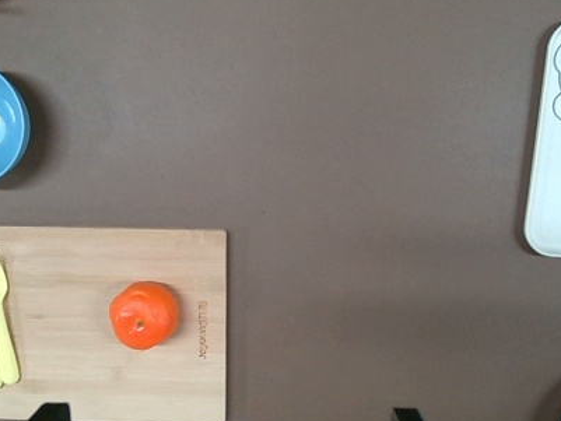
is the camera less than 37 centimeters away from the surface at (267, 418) no
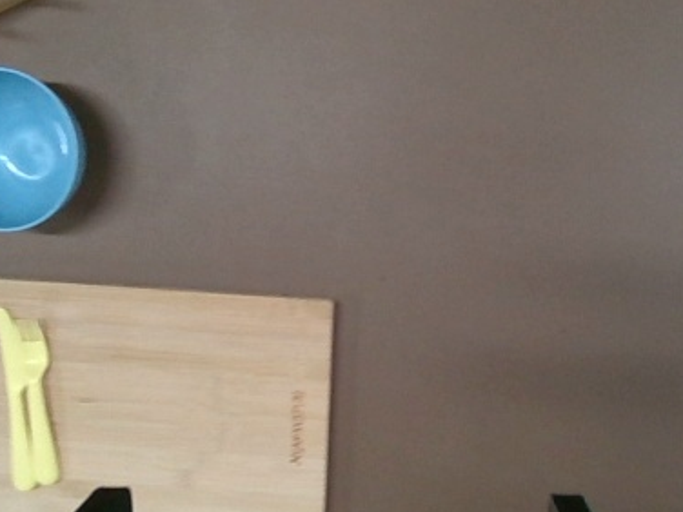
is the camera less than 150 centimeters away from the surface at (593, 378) yes
